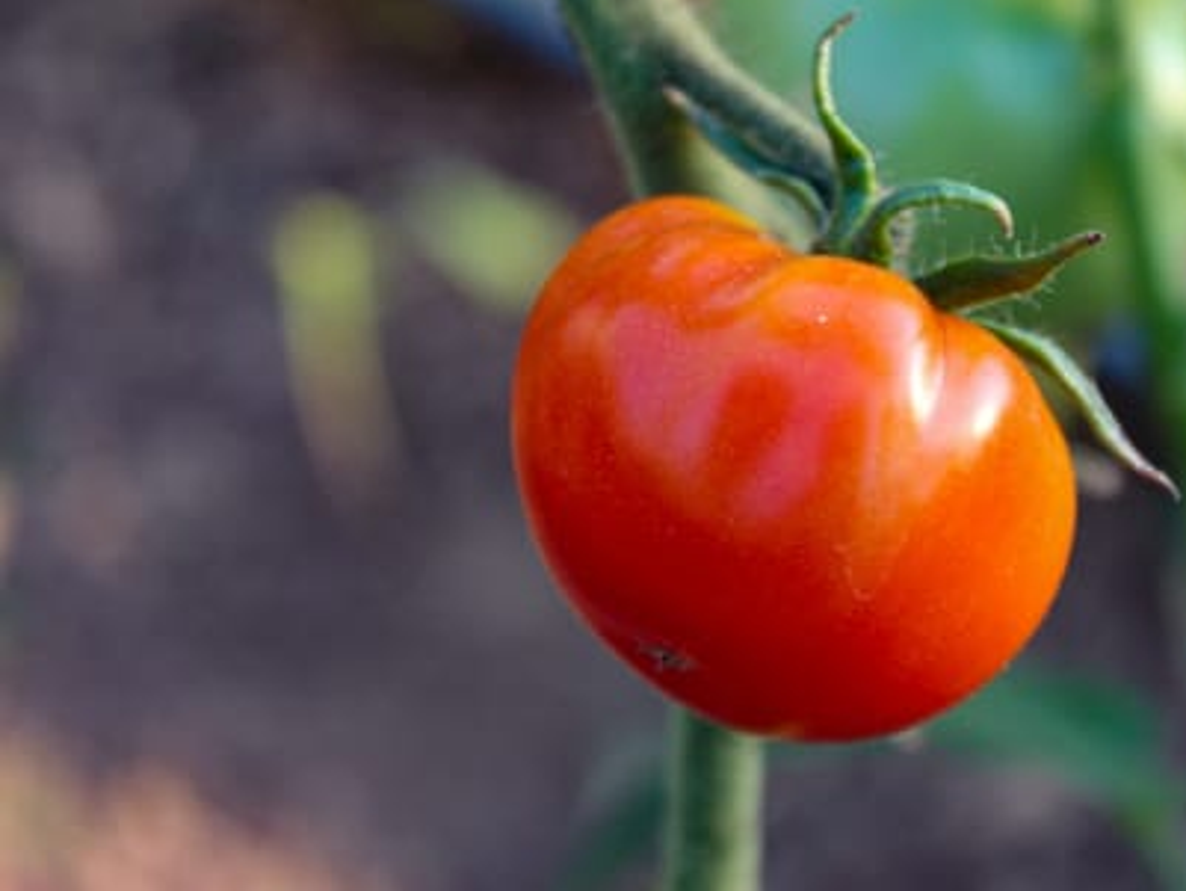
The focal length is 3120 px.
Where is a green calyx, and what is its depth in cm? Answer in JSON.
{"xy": [882, 229], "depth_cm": 33.2}
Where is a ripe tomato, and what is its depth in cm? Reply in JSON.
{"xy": [785, 478], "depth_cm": 32.0}
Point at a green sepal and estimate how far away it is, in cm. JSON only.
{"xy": [1081, 398], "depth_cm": 32.6}
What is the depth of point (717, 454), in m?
0.322
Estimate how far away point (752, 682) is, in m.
0.328
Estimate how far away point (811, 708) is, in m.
0.331
